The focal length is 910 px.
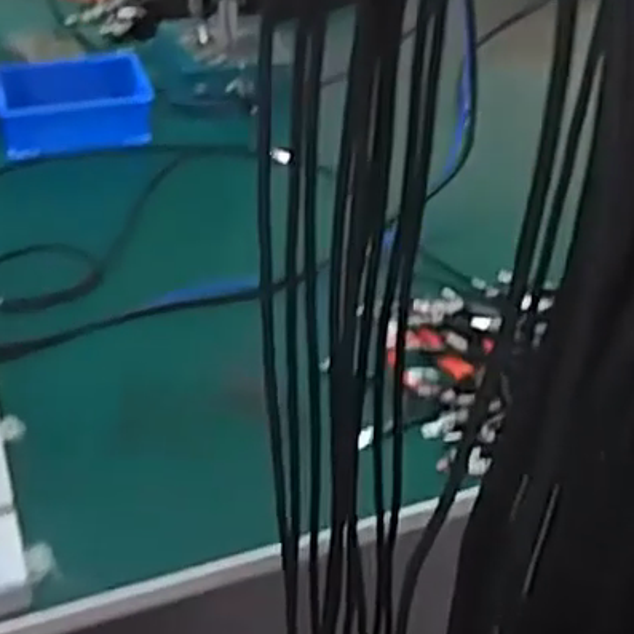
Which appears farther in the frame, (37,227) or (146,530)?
(37,227)

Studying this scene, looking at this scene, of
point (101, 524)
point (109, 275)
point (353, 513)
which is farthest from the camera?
point (109, 275)

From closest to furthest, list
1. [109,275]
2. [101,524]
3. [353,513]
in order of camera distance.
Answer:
[101,524] < [353,513] < [109,275]

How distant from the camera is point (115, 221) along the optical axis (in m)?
0.779

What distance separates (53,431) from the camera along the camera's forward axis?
624 millimetres

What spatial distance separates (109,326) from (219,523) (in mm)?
185

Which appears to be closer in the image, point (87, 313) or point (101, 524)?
point (101, 524)

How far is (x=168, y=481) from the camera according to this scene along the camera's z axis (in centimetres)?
63.0

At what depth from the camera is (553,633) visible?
0.671 m

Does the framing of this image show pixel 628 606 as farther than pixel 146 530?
Yes

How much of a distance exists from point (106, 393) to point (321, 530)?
0.181 meters

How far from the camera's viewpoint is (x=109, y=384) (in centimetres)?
67.3

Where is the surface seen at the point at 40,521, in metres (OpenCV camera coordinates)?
(-0.170, 0.125, 0.567)

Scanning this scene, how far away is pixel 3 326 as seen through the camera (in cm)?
67.2

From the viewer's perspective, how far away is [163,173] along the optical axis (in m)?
0.836

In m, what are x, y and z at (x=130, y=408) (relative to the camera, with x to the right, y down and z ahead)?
(-0.136, 0.065, 0.665)

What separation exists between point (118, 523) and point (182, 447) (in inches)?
3.06

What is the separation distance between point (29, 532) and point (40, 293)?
215 mm

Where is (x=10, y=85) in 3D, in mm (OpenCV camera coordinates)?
(-298, -224, 850)

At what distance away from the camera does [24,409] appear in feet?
2.058

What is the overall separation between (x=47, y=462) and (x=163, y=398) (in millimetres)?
105

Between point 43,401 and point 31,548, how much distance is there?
122 millimetres

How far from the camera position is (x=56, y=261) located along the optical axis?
0.736 meters
